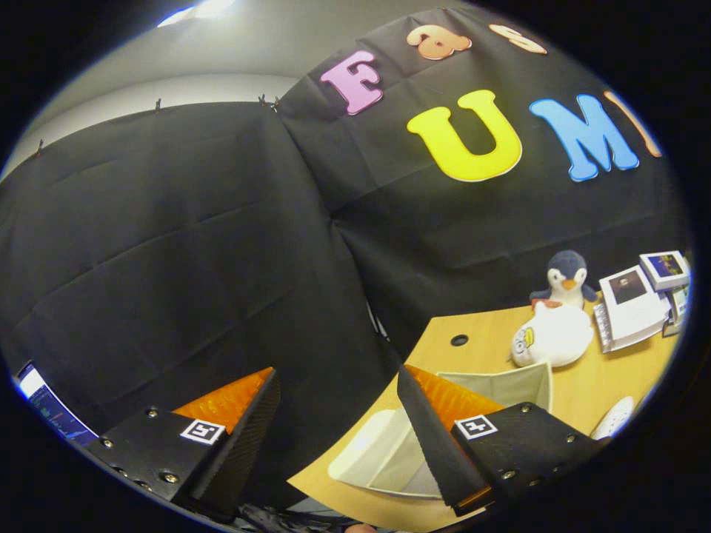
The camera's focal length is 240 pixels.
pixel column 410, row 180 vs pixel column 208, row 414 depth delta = 70.6 cm
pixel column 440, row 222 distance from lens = 78.6 cm
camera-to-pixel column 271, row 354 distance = 72.2 cm
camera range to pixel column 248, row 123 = 77.7 cm
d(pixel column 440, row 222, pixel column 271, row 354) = 76.2 cm
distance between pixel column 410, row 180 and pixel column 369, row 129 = 27.3 cm
